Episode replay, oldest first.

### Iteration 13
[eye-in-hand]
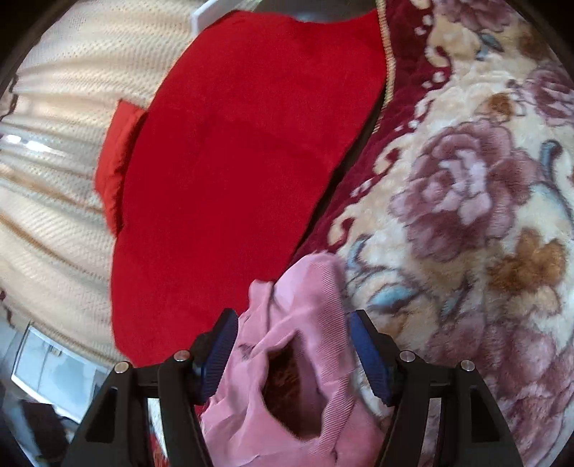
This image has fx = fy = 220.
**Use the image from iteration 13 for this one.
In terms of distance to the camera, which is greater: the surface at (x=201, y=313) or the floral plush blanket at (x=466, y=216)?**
surface at (x=201, y=313)

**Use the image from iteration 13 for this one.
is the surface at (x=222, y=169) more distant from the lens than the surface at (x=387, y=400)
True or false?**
true


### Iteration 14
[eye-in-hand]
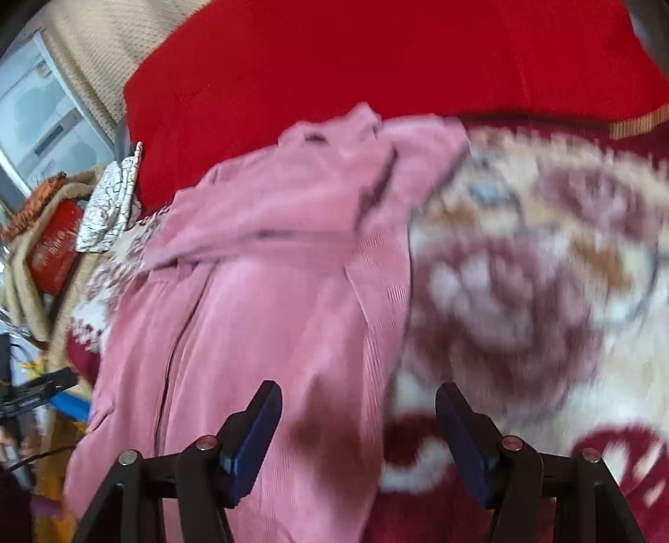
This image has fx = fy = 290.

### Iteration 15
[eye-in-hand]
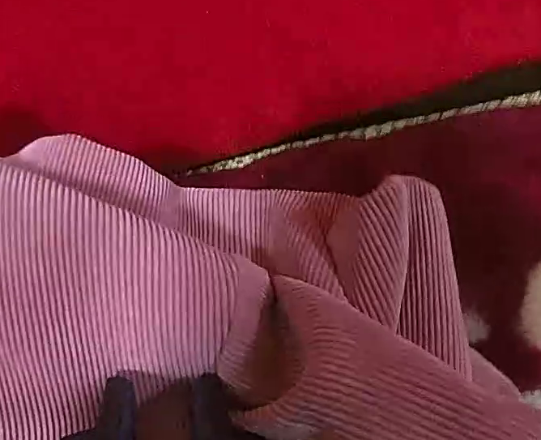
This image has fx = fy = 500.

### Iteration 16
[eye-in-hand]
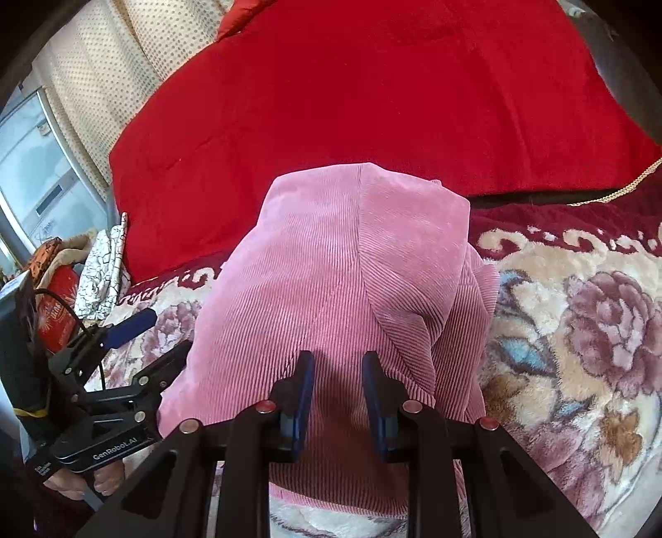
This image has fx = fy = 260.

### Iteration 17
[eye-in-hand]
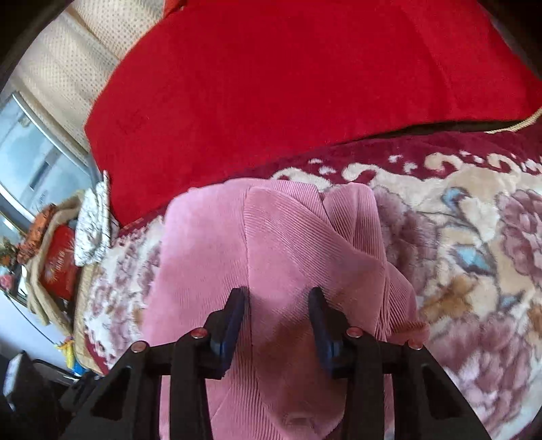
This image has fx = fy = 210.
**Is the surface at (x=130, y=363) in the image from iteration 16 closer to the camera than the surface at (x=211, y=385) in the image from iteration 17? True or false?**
false


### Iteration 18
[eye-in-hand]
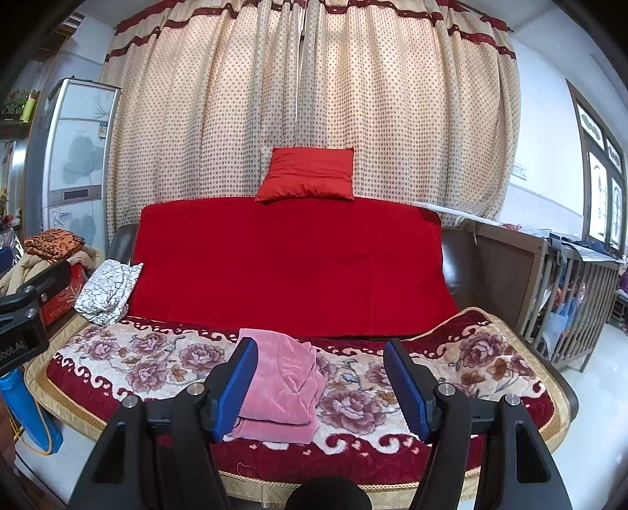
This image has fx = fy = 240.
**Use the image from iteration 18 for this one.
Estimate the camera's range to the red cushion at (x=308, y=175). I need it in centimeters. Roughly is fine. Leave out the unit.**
96

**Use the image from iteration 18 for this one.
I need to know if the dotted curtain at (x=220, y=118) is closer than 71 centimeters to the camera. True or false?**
false

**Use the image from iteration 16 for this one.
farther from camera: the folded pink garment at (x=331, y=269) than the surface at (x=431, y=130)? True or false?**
false

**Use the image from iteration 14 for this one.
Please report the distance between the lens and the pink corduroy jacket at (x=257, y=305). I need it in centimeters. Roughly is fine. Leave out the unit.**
21

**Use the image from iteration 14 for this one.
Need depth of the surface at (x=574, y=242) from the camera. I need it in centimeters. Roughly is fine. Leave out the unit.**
17

